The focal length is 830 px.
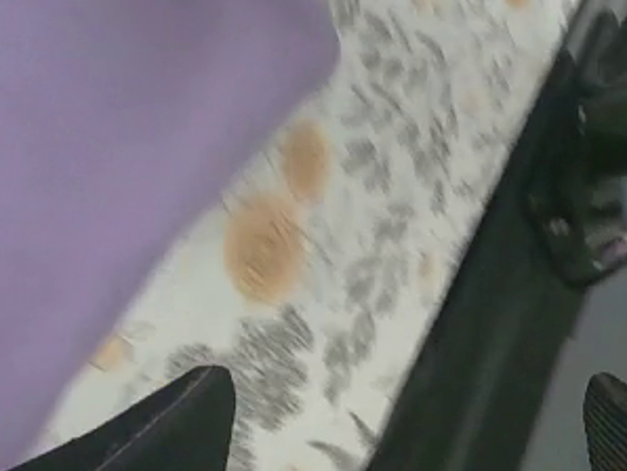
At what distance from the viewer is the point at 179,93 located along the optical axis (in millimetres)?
287

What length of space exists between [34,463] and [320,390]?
0.25 meters

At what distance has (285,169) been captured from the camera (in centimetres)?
32.8

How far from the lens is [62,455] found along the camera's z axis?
10.2 centimetres

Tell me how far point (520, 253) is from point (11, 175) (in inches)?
12.43

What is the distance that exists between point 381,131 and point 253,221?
9.3cm

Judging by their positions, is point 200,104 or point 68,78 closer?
point 68,78

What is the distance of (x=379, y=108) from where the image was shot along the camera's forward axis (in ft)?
1.23

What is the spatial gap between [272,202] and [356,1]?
10.5 cm

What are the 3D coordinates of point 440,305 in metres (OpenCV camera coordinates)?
(0.065, 0.036, 0.412)

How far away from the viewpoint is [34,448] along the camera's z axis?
24.5 cm

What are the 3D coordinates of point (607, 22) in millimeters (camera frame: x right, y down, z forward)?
(209, -152, 576)

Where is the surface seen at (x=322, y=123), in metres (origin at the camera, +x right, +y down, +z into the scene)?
(0.005, -0.046, 0.346)

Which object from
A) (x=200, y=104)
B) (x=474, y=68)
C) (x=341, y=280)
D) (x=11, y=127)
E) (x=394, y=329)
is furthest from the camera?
(x=474, y=68)

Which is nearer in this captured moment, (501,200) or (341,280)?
(341,280)

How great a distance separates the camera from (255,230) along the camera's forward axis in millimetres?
315

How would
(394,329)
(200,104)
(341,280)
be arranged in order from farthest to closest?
(394,329) → (341,280) → (200,104)

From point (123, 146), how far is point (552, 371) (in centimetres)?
34.1

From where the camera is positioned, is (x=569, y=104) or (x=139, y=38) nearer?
(x=139, y=38)

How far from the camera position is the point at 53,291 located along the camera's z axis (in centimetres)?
25.2

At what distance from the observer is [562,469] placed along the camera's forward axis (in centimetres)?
52.2

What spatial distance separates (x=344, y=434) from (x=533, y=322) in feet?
0.62

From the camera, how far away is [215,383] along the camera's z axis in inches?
5.57
